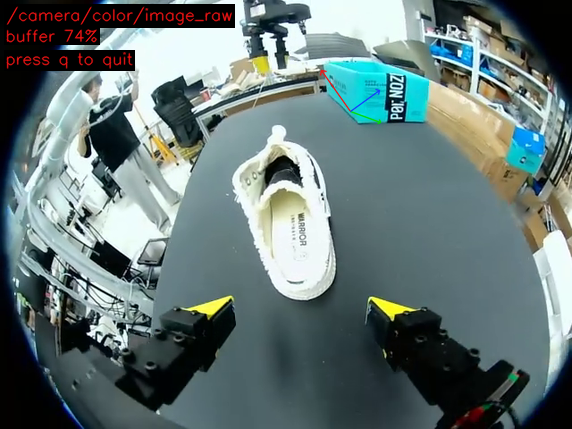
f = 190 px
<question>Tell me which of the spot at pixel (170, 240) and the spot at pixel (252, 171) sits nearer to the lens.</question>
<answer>spot at pixel (252, 171)</answer>
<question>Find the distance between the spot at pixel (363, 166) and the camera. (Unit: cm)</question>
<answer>31.4</answer>
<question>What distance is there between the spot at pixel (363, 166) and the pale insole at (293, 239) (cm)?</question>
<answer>20.2</answer>
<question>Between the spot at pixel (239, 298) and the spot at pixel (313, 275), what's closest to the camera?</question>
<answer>spot at pixel (313, 275)</answer>
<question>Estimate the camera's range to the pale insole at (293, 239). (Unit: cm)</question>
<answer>21.5</answer>
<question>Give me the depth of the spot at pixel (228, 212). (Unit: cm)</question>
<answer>30.8</answer>
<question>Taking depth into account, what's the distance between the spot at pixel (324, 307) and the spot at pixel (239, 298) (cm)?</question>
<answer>10.7</answer>
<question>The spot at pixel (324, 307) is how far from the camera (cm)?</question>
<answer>19.5</answer>
